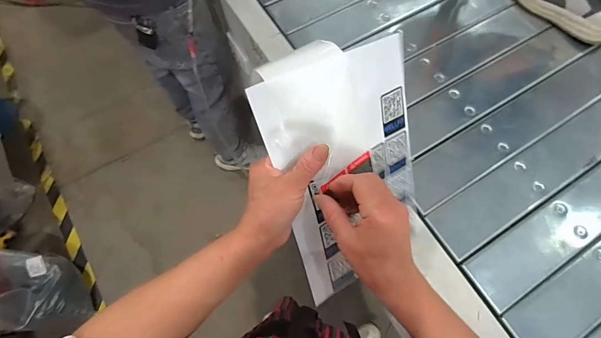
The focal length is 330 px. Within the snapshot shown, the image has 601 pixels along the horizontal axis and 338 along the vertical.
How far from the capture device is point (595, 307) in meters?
0.556

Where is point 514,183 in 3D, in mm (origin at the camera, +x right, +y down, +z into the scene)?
(420, 28, 636)

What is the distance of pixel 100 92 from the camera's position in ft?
5.253

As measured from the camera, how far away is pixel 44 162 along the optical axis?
4.870ft

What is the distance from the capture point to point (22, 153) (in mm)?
1506

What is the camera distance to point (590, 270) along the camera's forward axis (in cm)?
57.7

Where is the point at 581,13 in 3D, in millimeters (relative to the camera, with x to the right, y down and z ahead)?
(639, -354, 738)

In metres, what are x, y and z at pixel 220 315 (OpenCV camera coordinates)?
(-0.279, 0.512, 1.145)

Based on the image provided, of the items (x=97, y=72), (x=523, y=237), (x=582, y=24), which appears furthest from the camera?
(x=97, y=72)

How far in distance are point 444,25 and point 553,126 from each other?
33.1 cm

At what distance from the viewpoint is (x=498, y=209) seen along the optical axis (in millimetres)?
616

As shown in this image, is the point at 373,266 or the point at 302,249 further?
the point at 302,249

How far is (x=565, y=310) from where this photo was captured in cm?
55.5

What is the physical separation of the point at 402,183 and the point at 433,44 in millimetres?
500

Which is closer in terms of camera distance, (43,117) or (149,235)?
(149,235)

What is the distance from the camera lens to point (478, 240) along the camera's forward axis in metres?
0.598

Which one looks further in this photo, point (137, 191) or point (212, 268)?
point (137, 191)

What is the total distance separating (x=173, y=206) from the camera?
140.2 cm

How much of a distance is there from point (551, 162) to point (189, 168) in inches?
49.58

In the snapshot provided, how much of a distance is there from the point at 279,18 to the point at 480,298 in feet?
2.369

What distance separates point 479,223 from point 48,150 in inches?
67.10

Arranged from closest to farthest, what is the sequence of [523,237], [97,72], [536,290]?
[536,290]
[523,237]
[97,72]

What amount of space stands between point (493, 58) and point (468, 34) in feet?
0.301
